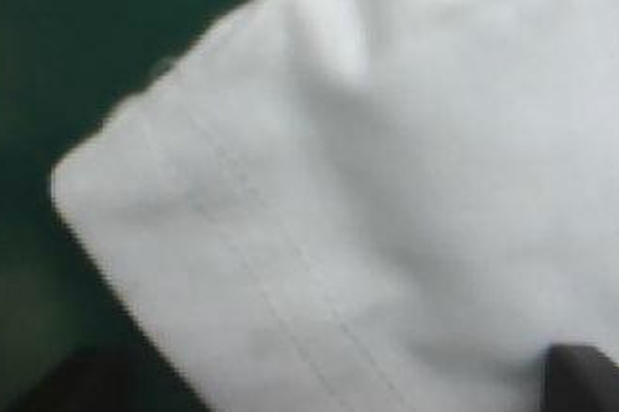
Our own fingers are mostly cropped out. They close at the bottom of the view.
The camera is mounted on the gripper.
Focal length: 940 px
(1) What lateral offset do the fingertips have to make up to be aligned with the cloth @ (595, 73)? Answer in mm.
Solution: 30 mm to the right, more or less.
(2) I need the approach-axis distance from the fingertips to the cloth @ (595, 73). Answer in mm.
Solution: I'd say 7 mm.
